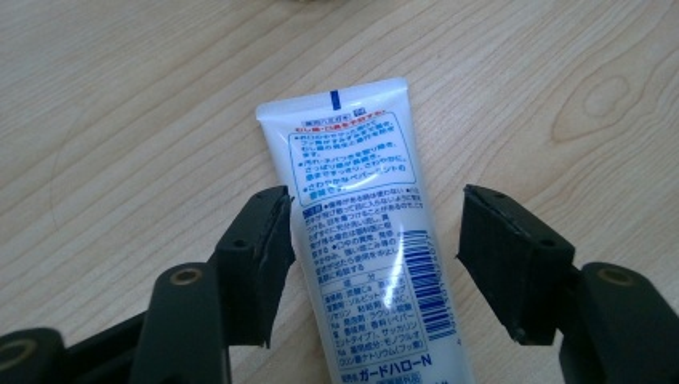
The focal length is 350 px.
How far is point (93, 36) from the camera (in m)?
0.159
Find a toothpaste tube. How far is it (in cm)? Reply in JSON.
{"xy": [338, 132], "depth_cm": 13.0}
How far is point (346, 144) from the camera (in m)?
0.126
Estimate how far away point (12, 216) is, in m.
0.140
